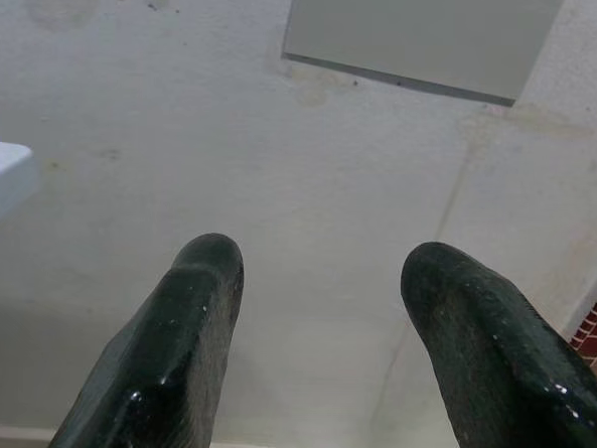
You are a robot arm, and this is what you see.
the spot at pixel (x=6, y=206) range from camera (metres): 0.364
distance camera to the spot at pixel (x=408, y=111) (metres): 0.499
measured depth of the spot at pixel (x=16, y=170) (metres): 0.370
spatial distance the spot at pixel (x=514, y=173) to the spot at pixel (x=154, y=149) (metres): 0.475
